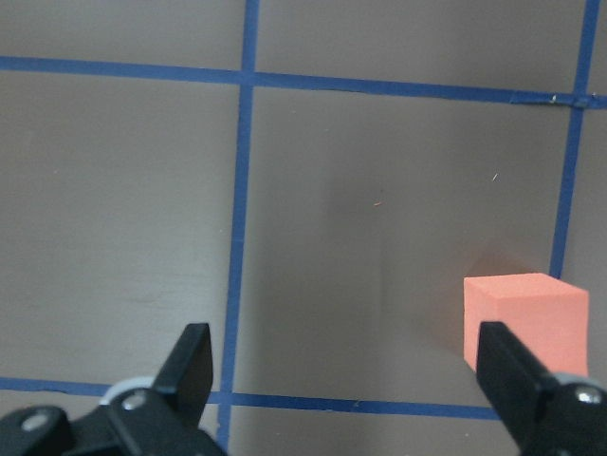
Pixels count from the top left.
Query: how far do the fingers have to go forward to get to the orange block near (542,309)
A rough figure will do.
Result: 12 cm.
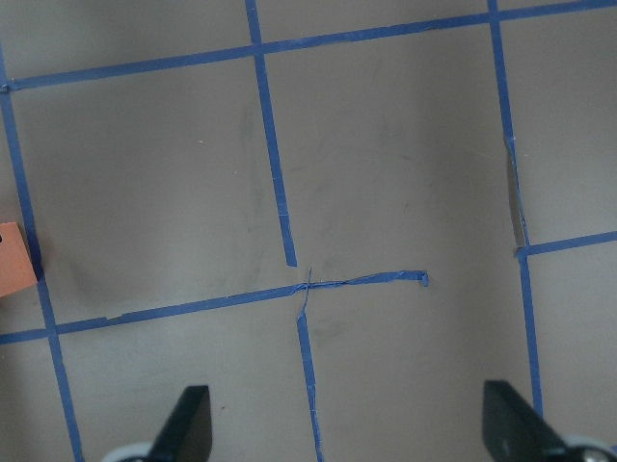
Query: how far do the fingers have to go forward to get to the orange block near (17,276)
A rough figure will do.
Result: 24 cm.
